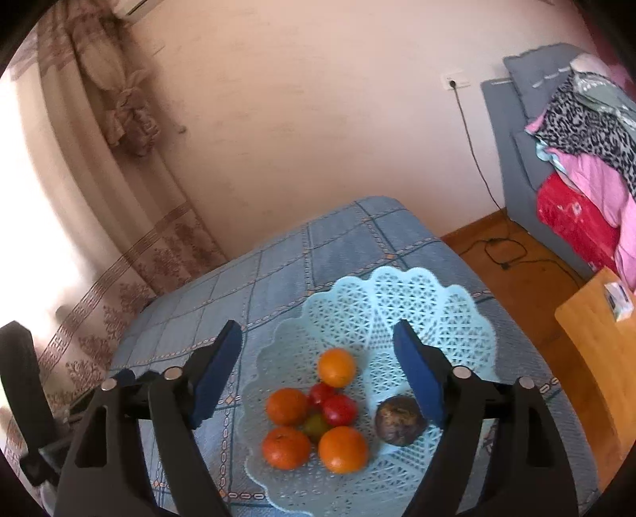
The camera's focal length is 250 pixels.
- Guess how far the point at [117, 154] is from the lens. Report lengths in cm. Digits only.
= 73.5
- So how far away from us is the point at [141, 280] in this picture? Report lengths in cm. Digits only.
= 69.7
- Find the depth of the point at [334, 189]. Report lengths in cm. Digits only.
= 116.4
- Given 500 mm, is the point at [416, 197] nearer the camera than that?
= No.
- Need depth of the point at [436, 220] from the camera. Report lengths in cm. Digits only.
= 126.3
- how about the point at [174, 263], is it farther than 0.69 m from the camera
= Yes.
